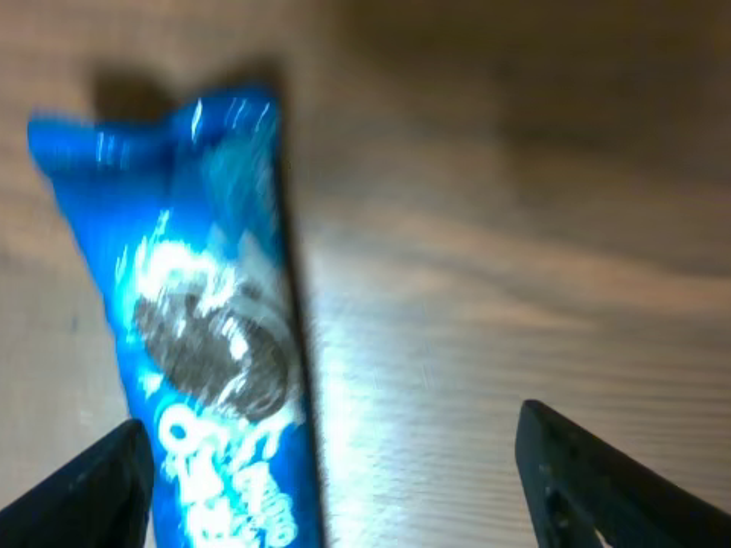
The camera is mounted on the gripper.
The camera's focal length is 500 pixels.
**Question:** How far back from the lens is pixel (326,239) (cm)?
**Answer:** 14

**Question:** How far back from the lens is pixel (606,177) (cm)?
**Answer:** 14

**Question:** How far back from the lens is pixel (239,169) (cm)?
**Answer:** 12

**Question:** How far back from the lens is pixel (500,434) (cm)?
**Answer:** 16

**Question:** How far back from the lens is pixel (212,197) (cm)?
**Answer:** 12

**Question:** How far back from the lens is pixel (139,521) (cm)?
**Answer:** 9

